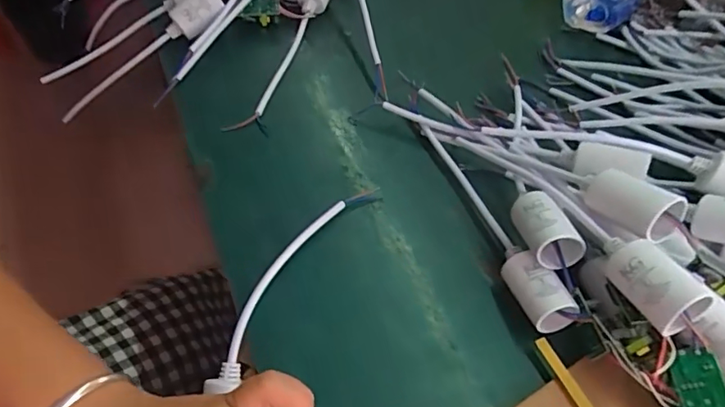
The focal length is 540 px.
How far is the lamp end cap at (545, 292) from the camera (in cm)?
32.6
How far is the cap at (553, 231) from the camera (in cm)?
32.3
